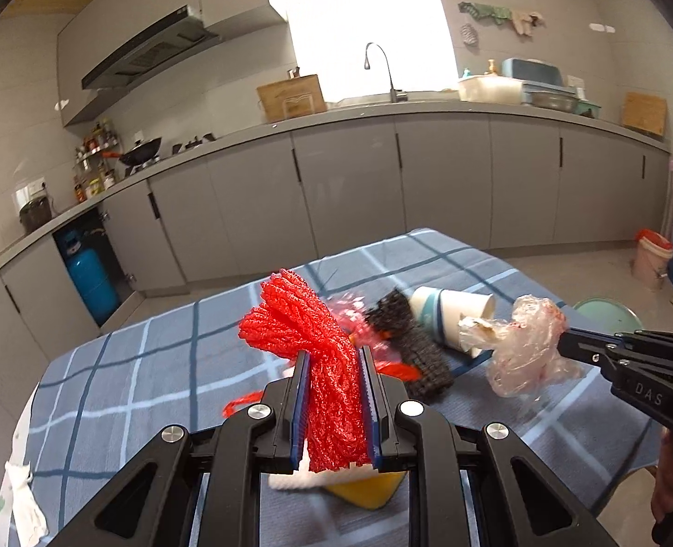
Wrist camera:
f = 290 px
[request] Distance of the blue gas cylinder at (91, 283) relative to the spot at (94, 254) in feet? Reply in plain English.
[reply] The Euclidean distance from the spot at (94, 254) to the blue gas cylinder at (91, 283) measures 0.6 ft.
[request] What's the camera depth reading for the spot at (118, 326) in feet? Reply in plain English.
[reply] The spot at (118, 326) lies at roughly 4.5 ft from the camera.
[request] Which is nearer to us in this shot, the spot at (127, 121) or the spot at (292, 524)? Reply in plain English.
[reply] Between the spot at (127, 121) and the spot at (292, 524), the one that comes first in depth is the spot at (292, 524).
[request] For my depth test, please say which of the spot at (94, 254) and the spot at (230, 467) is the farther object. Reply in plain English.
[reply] Comparing the spot at (230, 467) and the spot at (94, 254), the more distant object is the spot at (94, 254).
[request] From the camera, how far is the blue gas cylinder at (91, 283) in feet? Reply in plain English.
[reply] The range from the camera to the blue gas cylinder at (91, 283) is 4.1 ft.
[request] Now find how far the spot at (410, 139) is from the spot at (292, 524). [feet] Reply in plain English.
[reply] Between the spot at (292, 524) and the spot at (410, 139), the distance is 4.0 ft.
